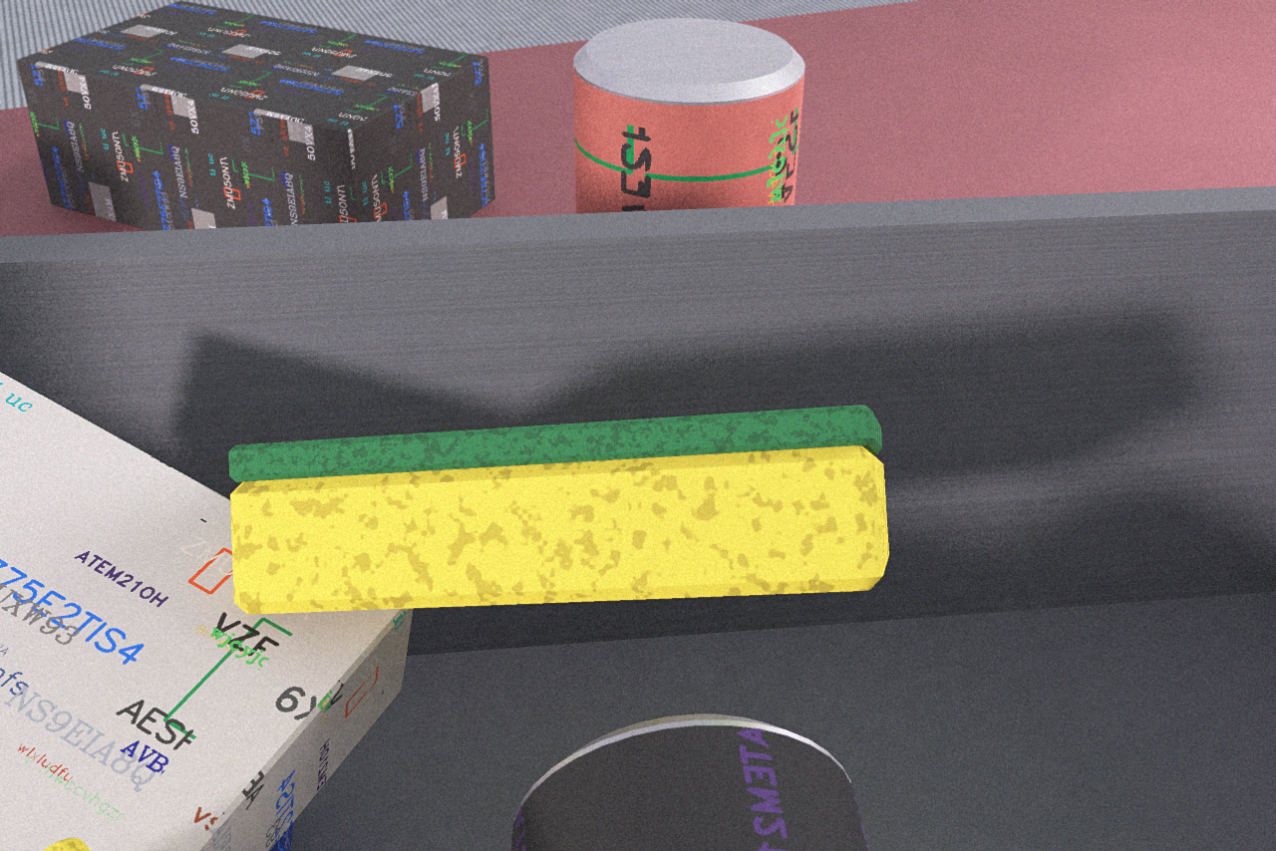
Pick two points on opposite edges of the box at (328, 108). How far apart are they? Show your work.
Actual size ≈ 19.0 cm
Edge pixels: (31, 120), (490, 102)
Apparent size = √((490 − 31)² + (120 − 102)²) = 459 px
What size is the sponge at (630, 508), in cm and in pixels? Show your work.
Actual size ≈ 10.4 cm
Edge pixels: (231, 527), (884, 496)
Apparent size = √((884 − 231)² + (527 − 496)²) = 654 px
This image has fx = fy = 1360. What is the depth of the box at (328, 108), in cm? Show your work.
Distance = focal length × actual size ÷ apparent size = 1360 × 19.0 ÷ 459 = 56.3 cm
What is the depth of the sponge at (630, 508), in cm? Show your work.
Distance = focal length × actual size ÷ apparent size = 1360 × 10.4 ÷ 654 = 21.6 cm
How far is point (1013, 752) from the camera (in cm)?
32.9
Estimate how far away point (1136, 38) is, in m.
0.805
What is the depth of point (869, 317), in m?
0.315
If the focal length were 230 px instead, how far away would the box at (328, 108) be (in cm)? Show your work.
Distance = focal length × actual size ÷ apparent size = 230 × 19.0 ÷ 459 = 9.5 cm
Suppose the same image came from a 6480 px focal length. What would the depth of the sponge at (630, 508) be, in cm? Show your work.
Distance = focal length × actual size ÷ apparent size = 6480 × 10.4 ÷ 654 = 103.0 cm
